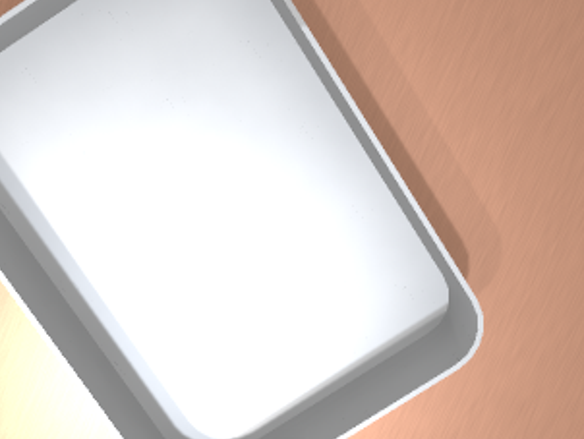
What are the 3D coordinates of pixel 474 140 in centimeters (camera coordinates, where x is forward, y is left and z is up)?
(43.1, -10.5, 4.6)

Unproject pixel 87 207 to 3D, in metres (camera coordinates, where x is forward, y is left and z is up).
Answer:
(0.417, 0.118, 0.007)

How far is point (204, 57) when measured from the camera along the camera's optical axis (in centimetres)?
40.7

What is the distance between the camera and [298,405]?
0.45m

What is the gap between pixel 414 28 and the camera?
417 millimetres

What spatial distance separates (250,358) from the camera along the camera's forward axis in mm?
441

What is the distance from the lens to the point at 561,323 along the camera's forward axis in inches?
17.95

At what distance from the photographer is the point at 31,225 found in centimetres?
41.6

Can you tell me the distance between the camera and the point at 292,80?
1.357 ft

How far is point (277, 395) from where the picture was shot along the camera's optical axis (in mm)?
446
